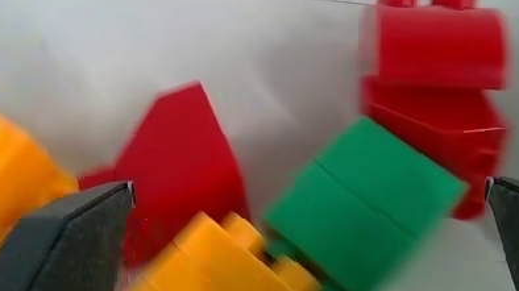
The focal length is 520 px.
Q1. Tell me how long the green block at (376,165) is, end to end. I need it in cm.
A1. 3.0

Q2. camera to the green block at (376,165) distance pls
I need it in cm.
A2. 11.9

